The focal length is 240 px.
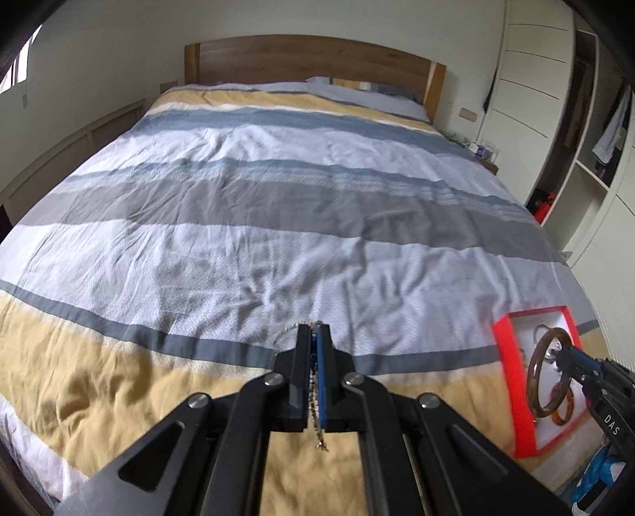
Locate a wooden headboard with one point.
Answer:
(309,60)

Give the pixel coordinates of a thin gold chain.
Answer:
(316, 417)

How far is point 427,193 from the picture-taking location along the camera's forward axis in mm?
491

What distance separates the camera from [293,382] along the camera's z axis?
0.256 feet

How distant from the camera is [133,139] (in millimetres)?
681

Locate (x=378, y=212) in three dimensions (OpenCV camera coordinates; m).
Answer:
(0.112, -0.096, 0.411)

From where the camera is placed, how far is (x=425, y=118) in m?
1.17

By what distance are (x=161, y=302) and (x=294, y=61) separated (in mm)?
1694

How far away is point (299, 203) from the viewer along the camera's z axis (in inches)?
16.11

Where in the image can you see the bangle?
[535, 369]

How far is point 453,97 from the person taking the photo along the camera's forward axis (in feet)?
4.26

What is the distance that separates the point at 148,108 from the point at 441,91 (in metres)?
2.30

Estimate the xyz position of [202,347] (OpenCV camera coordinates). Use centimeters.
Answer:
(-11.3, 8.1, 21.9)

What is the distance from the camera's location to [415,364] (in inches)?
9.17

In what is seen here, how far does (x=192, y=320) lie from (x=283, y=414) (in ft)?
0.69

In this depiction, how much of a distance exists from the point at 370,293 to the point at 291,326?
10.8 centimetres

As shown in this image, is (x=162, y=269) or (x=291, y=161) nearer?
(x=162, y=269)

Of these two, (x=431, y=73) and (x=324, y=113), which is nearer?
(x=324, y=113)

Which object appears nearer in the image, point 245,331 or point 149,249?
point 245,331

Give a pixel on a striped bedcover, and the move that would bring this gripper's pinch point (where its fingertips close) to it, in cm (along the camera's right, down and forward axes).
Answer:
(246, 222), offset (-10.3, -10.2, 22.3)

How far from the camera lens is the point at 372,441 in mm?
49
